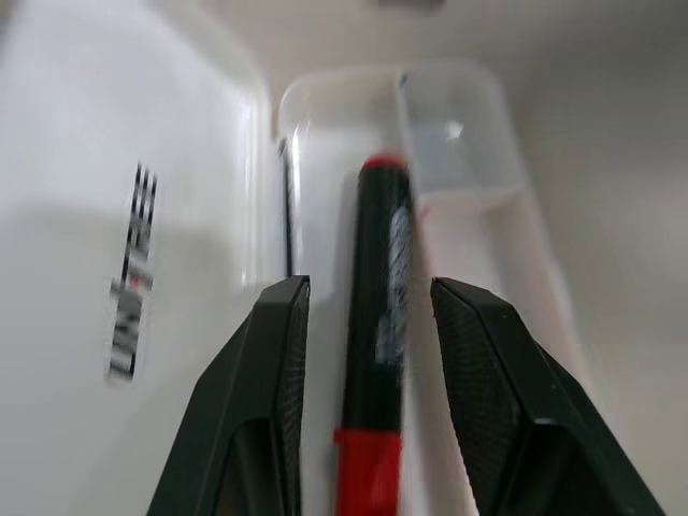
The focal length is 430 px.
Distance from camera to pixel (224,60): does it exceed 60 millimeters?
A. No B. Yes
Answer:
B
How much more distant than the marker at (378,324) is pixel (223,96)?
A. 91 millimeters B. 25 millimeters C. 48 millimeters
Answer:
B
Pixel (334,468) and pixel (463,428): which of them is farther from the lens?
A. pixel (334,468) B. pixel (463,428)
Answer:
A
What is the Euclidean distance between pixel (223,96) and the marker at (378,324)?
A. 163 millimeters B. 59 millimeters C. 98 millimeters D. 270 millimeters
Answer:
C
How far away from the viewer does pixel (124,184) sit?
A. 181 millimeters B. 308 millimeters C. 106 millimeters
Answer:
C
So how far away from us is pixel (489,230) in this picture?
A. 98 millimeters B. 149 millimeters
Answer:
B
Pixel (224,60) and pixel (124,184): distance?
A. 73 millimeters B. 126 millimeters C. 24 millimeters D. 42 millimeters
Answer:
A
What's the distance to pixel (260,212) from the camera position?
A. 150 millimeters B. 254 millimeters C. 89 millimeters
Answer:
A
